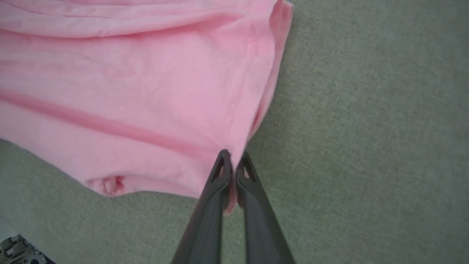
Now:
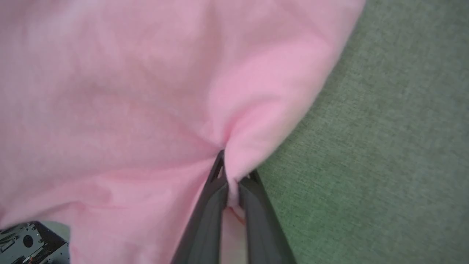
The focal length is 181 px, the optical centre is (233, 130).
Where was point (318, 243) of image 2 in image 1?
out of view
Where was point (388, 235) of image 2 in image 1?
out of view
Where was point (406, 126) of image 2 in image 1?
[294, 193]
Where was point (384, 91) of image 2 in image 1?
[276, 167]
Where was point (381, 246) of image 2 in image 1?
out of view
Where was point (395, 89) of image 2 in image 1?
[284, 166]
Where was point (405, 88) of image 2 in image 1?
[292, 165]
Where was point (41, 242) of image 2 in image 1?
out of view
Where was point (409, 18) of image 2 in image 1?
[297, 111]
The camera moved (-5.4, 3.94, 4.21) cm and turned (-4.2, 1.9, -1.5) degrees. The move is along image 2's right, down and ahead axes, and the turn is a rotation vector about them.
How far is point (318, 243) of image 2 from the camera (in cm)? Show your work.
Same point in image 1: out of view, so can't triangulate
Estimated depth ≈ 9.9 cm
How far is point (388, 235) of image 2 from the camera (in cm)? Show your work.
Same point in image 1: out of view, so can't triangulate
Estimated depth ≈ 9.5 cm
